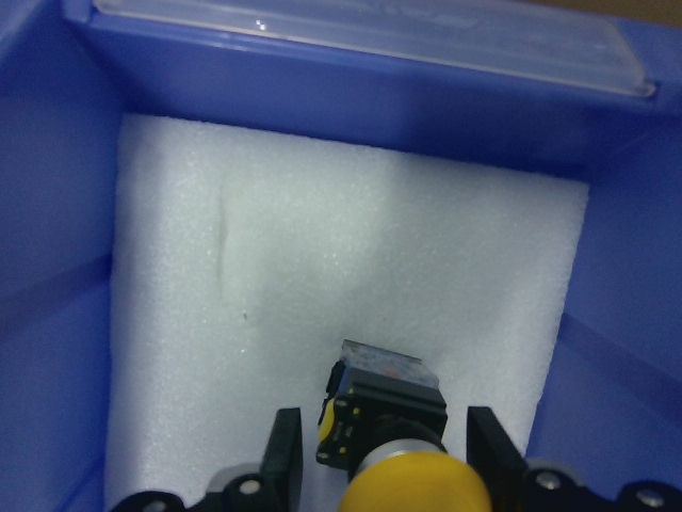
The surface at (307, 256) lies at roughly 18cm from the camera.
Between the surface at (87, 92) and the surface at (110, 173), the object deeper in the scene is the surface at (110, 173).
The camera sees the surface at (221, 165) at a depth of 18cm.
